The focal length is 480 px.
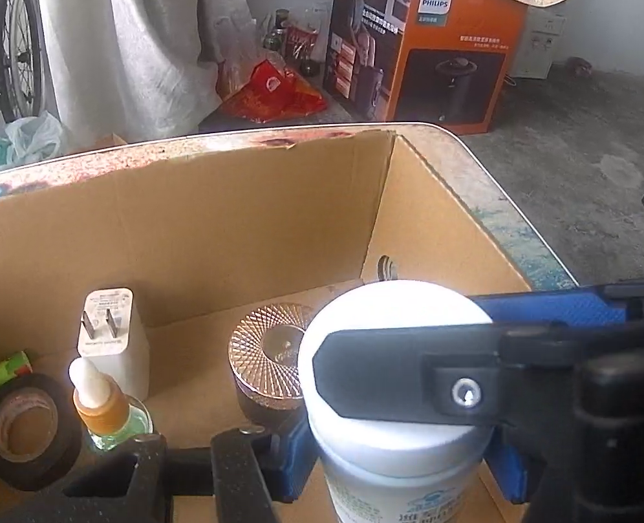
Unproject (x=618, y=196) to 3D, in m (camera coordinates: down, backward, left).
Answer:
(-0.228, -1.333, -0.942)

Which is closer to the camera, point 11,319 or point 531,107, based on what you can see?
point 11,319

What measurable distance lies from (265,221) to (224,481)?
206mm

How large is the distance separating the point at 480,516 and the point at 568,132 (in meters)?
1.741

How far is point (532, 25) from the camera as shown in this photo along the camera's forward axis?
1.745 meters

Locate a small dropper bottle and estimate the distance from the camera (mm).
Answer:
(103, 405), 159 mm

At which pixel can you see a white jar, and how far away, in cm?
(397, 495), 10.6 cm

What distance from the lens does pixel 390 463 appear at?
9.6 cm

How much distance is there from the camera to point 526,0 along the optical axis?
1.123 metres

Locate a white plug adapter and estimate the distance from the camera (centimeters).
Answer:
(112, 340), 22.5 centimeters

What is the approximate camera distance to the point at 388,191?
289mm

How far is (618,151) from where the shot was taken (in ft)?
5.128

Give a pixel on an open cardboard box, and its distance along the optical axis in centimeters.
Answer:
[203,243], 26.9 centimeters

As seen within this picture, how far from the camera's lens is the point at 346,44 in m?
1.427

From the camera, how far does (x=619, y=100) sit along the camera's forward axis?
2.008 meters

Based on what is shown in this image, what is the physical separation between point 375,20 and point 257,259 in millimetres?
1181

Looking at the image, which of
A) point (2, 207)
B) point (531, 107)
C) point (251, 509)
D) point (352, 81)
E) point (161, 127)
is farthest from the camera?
point (531, 107)

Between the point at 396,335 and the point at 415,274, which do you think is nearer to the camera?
the point at 396,335

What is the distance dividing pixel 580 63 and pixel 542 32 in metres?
0.486

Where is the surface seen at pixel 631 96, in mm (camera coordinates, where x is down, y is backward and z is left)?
(-938, -2103, -1620)

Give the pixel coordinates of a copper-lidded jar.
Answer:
(271, 359)

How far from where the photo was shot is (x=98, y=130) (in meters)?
1.146

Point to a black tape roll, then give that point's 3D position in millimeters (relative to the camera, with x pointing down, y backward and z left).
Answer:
(32, 430), at (89, -222, 166)
